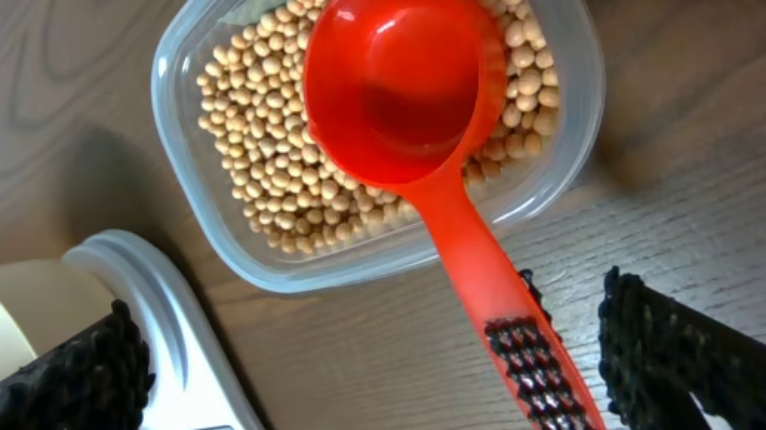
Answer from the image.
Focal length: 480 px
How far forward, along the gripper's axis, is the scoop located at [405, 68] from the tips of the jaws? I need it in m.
0.086

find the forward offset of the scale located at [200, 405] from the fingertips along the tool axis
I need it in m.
0.158

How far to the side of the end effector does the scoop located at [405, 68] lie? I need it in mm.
right by 16

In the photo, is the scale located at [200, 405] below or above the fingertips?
below

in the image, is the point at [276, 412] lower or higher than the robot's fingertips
lower

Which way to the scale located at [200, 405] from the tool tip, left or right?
left

